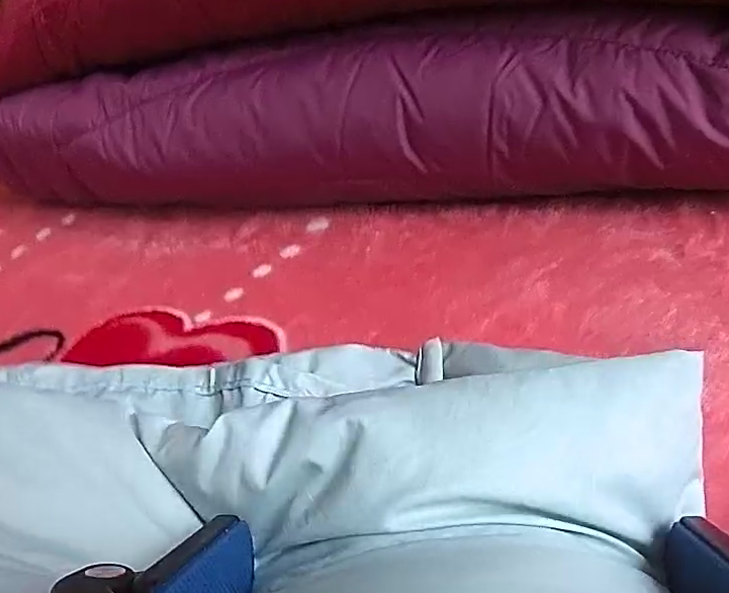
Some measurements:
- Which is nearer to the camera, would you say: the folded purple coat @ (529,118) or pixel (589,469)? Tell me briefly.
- For the folded purple coat @ (529,118) versus pixel (589,469), closer to the camera is pixel (589,469).
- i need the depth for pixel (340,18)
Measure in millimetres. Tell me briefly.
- Pixel (340,18) lies at roughly 292 mm from the camera.
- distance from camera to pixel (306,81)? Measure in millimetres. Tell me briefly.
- Pixel (306,81) lies at roughly 310 mm from the camera.
